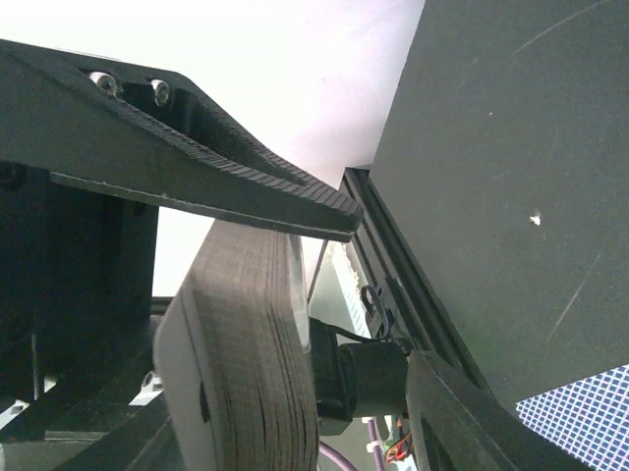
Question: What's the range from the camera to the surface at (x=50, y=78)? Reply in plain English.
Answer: Around 6.7 cm.

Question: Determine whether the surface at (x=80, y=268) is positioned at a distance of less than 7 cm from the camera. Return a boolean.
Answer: false

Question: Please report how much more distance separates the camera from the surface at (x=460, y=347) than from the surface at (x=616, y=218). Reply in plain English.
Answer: Around 10.9 cm deeper.

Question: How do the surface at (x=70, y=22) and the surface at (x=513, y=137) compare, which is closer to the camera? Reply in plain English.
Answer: The surface at (x=513, y=137) is nearer.

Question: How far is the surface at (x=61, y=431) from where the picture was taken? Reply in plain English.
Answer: Looks like 9.7 cm.

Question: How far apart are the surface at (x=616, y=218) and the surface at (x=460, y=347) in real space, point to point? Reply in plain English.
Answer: Somewhere around 14.8 cm.

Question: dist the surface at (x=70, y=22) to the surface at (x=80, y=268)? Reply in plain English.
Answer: Around 43.7 cm.

